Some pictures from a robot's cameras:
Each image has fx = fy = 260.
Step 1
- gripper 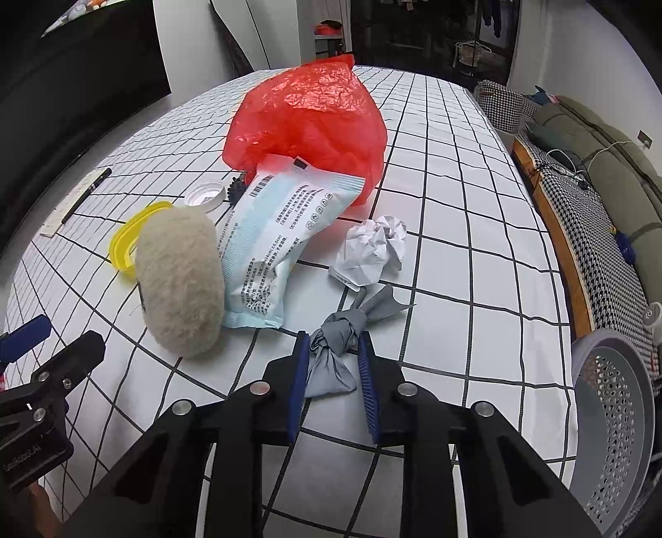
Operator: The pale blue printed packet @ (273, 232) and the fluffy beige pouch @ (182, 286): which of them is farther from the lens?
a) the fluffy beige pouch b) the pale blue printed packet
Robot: b)
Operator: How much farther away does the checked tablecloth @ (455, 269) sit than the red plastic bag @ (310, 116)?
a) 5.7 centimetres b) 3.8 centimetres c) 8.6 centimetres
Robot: b)
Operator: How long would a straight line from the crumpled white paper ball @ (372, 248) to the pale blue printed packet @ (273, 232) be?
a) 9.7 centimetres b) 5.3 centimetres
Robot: b)
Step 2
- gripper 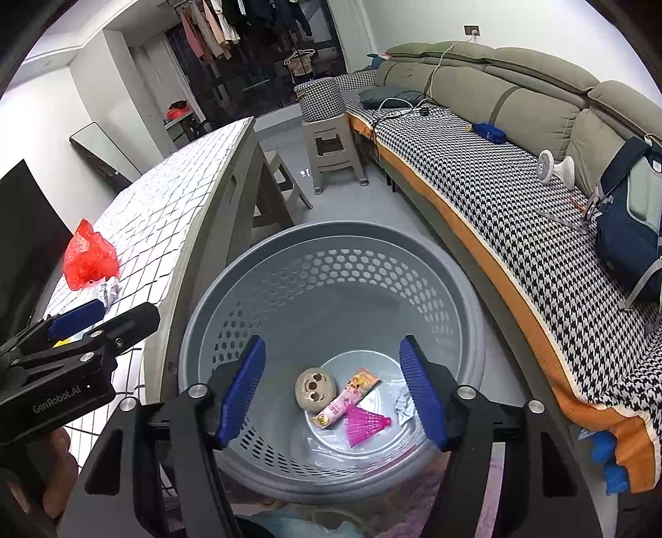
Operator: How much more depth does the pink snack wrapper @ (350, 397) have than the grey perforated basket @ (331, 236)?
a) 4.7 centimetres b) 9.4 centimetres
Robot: b)
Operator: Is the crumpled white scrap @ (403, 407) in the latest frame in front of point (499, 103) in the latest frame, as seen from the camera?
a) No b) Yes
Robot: b)
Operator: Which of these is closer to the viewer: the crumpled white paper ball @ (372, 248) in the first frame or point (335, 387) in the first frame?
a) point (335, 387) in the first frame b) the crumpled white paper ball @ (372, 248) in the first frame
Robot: a)
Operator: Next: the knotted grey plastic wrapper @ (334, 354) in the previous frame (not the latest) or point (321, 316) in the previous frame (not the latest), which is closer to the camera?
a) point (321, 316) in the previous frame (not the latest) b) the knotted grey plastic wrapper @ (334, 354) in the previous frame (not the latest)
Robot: b)
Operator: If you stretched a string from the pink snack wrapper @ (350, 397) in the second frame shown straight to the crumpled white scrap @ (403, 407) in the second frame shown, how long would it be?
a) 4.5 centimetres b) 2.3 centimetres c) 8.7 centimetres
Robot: c)
